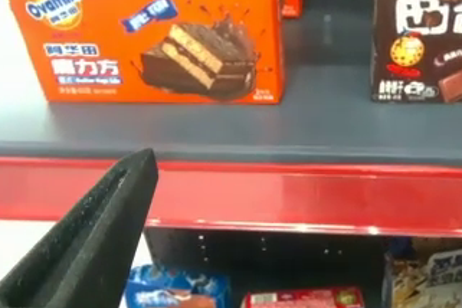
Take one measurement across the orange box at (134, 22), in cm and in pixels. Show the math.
Real span ≈ 17.7 cm
Edge pixels: (17, 22), (279, 22)
Span in pixels = 279 - 17 = 262 px
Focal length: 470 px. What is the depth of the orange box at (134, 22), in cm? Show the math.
Distance from the camera = focal length × real span / span in pixels = 470 × 17.7 / 262 = 31.8 cm
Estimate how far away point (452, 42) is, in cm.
30.6
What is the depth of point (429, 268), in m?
0.60
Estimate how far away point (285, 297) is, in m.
0.62
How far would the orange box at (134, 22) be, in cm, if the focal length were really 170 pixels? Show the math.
Distance from the camera = focal length × real span / span in pixels = 170 × 17.7 / 262 = 11.5 cm
